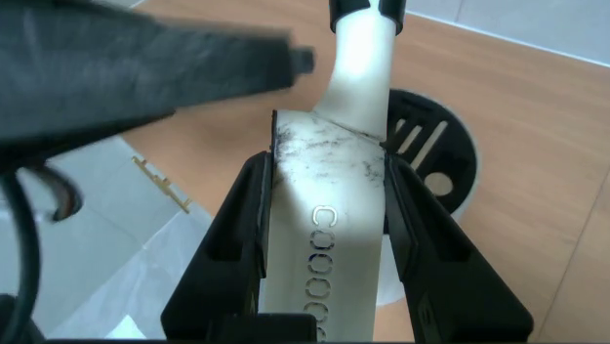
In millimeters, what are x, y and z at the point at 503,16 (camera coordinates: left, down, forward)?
(-386, -304, 629)

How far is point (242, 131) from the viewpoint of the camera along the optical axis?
0.597 metres

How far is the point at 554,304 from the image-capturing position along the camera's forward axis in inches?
14.80

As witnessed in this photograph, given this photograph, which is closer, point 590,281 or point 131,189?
point 590,281

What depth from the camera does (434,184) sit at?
24.8cm

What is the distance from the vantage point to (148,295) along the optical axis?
140.9cm

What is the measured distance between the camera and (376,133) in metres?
0.125

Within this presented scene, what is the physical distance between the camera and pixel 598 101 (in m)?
0.531

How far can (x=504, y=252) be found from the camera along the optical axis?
16.34 inches

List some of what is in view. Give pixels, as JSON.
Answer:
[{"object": "white slotted spatula", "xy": [335, 261]}]

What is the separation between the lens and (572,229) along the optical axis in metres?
0.422

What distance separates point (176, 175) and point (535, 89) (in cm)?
64.4

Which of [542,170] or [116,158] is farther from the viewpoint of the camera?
[116,158]

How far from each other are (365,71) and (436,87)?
1.740 ft

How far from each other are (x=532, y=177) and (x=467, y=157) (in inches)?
11.87

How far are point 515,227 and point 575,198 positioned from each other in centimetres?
9.8

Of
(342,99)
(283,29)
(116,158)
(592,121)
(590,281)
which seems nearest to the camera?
(342,99)

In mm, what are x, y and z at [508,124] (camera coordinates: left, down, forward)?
(-331, -77, 527)
